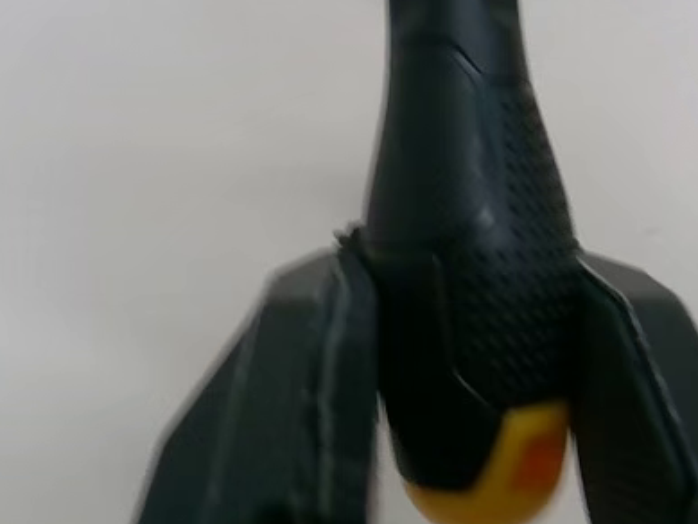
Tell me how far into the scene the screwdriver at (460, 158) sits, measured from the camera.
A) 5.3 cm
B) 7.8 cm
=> B
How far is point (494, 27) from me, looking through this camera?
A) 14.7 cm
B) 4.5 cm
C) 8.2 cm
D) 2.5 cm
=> C
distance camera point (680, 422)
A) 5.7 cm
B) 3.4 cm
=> A
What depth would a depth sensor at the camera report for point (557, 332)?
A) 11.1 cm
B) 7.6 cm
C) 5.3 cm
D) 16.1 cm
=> B
